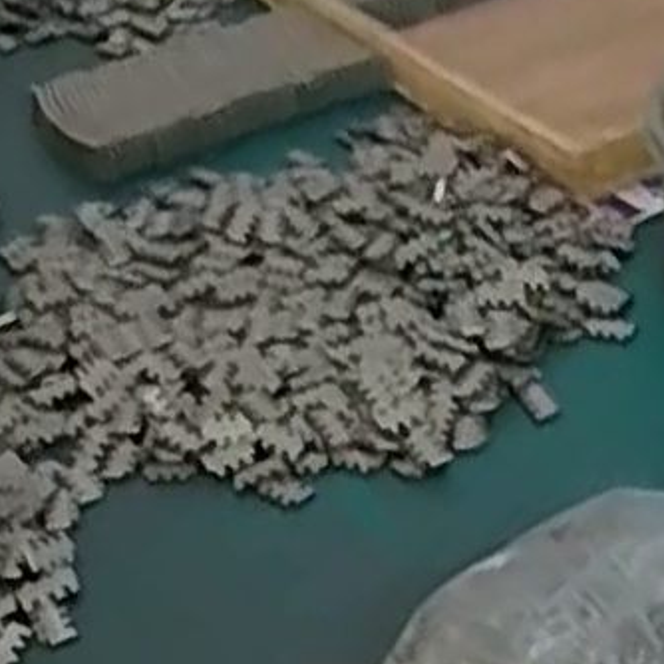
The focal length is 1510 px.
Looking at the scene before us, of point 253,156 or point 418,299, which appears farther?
point 253,156

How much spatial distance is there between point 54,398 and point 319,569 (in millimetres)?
157

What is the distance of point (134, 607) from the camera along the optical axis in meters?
0.518

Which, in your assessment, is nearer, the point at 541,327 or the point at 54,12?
the point at 541,327

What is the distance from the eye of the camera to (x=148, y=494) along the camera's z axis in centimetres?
57.2

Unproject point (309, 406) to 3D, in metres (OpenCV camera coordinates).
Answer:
(-0.009, 0.029, 0.593)

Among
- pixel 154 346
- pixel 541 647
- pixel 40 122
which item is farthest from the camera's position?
pixel 40 122

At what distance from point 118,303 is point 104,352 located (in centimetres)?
4.2

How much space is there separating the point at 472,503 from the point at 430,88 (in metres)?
0.301

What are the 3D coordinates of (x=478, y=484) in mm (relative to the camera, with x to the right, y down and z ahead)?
(54, 56, 560)

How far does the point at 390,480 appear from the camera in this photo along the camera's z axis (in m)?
0.558

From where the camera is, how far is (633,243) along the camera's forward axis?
26.77 inches

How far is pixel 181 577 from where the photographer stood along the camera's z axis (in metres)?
0.525

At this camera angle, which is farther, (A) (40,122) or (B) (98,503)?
(A) (40,122)

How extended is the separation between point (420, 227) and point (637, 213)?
4.03 inches

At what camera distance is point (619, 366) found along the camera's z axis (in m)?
0.616

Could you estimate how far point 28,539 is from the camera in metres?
0.543

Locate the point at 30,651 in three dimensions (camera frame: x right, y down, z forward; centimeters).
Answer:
(-10.2, 10.8, 50.9)

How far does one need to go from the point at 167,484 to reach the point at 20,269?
181 millimetres

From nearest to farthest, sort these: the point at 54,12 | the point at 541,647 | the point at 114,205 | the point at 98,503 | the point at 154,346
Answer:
the point at 541,647
the point at 98,503
the point at 154,346
the point at 114,205
the point at 54,12

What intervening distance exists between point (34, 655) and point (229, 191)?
297 mm

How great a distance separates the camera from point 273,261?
27.34 inches

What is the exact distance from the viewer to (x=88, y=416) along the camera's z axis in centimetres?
60.8
